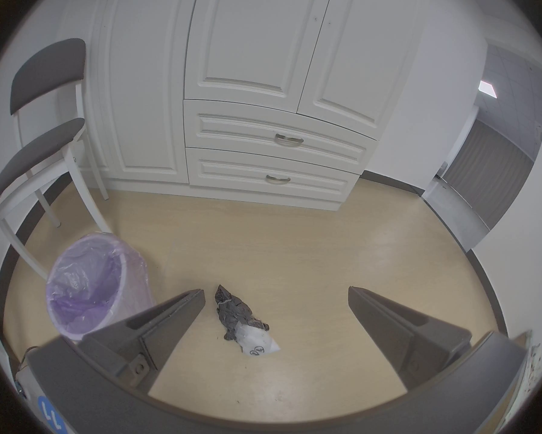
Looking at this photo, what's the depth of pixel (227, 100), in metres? Approximately 0.437 m.
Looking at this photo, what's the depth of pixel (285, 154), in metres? Approximately 0.596 m.
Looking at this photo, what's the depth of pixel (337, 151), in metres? Approximately 0.598 m.
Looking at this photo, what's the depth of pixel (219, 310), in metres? Approximately 0.341 m.
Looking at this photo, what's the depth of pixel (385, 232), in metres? Approximately 0.847 m.
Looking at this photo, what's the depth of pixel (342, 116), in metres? Approximately 0.495 m.
